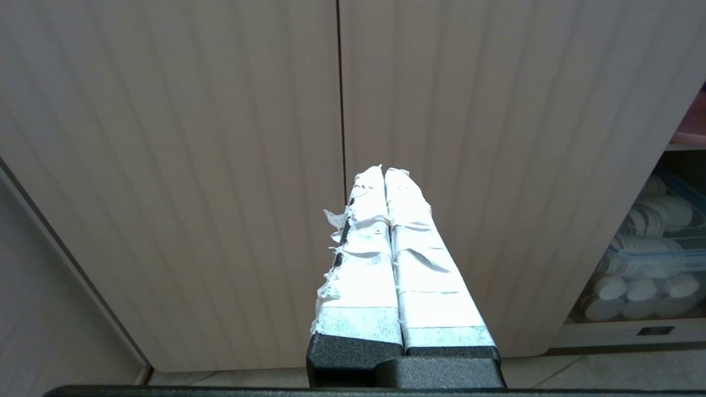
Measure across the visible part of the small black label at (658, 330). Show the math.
Physical size ~ 6.6 cm
Edges: (639, 331), (671, 330)
Size in pixels = sqrt((671 - 639)**2 + (331 - 330)**2) = 32 px
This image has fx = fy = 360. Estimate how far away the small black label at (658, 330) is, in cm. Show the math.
Depth = focal length * physical size / size in pixels = 360 * 6.6 / 32 = 74.2 cm
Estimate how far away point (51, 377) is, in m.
0.571
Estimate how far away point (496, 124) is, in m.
0.432
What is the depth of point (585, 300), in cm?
78.5
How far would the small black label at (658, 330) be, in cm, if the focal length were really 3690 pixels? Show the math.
Depth = focal length * physical size / size in pixels = 3690 * 6.6 / 32 = 761.1 cm
